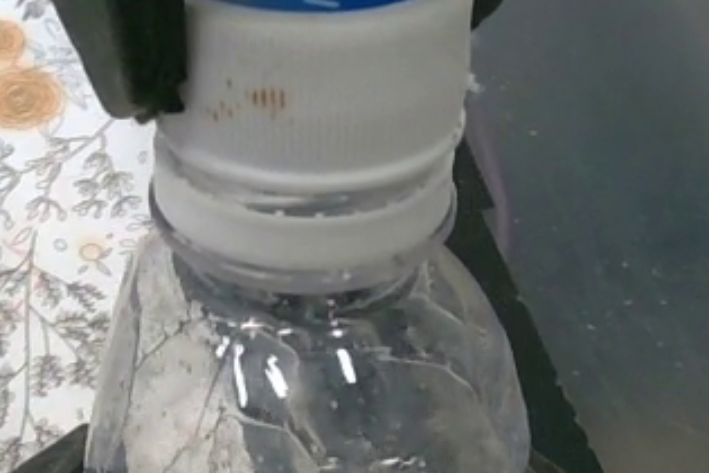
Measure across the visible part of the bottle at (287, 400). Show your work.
Real span ~ 5.6 cm
Endpoints: (103, 368), (526, 443)
Span in the image = sqrt((526 - 103)**2 + (443 - 368)**2) = 430 px
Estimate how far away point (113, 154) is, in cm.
41.7
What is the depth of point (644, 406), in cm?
38.9
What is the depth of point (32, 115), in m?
0.421
